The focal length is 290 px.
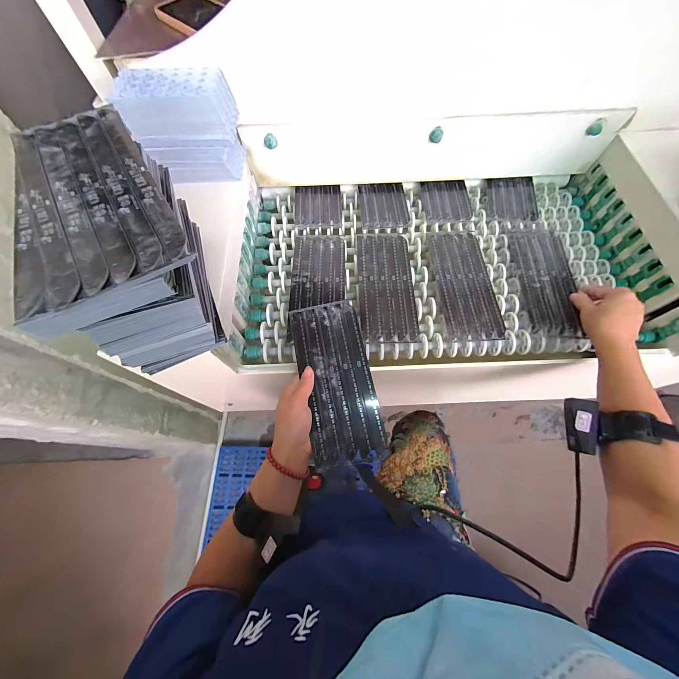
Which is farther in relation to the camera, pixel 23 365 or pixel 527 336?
pixel 23 365

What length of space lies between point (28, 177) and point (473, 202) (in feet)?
2.240

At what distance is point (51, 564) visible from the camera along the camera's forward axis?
1.381m

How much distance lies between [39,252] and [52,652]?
2.117 m

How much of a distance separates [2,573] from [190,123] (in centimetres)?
200.1

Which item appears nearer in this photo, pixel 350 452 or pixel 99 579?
pixel 350 452

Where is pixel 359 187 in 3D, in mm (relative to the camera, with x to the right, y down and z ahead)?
(43, -329, 625)

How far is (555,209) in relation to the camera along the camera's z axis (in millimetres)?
608

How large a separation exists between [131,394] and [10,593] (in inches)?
52.57

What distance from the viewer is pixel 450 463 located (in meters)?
0.661

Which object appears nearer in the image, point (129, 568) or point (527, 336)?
point (527, 336)

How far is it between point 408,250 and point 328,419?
362mm

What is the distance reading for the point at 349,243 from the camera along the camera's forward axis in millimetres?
585

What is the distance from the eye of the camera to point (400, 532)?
0.358 m

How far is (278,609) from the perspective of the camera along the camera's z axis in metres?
0.236

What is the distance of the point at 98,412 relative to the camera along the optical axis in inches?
26.95

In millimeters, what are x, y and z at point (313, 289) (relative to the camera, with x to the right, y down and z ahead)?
(-47, -90, 516)

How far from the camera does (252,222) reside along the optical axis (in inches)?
22.85

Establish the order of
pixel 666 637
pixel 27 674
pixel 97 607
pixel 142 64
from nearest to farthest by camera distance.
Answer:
pixel 666 637 < pixel 142 64 < pixel 27 674 < pixel 97 607

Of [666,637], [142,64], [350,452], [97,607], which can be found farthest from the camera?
[97,607]

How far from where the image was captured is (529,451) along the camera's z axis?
1.213 meters

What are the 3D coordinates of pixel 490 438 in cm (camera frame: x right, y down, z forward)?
(66.8, 43.7, 127.2)

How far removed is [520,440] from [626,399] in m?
1.013
